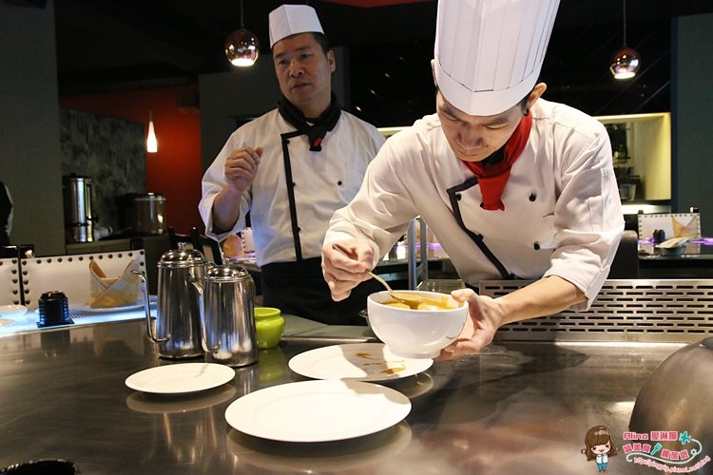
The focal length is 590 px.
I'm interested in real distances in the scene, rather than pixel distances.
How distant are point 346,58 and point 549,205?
5901 mm

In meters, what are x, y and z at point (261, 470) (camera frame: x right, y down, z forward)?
(-0.13, 0.32, 0.81)

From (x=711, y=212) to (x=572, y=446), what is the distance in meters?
6.62

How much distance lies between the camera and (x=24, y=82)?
514 cm

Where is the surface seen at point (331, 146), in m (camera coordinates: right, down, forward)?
(-0.11, -0.39, 2.53)

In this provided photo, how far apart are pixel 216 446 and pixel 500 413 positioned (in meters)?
0.46

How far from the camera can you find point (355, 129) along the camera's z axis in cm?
263

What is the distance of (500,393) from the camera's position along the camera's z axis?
107 cm

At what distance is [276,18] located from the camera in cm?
243

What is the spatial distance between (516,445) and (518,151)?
73cm

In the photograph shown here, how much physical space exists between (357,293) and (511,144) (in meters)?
1.21

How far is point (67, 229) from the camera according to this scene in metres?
6.05

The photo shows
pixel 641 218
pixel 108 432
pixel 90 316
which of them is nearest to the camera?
pixel 108 432

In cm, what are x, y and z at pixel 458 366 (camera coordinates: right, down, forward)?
(21, 27, 124)

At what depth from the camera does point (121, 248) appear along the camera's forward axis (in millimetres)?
6414

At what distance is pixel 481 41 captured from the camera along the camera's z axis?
1136mm

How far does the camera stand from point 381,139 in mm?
2658

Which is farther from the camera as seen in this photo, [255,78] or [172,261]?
[255,78]

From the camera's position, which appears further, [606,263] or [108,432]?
[606,263]

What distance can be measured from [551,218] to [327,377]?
712mm

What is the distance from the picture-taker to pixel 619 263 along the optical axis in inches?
86.6

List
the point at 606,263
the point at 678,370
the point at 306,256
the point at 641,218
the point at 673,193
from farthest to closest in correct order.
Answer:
the point at 673,193
the point at 641,218
the point at 306,256
the point at 606,263
the point at 678,370
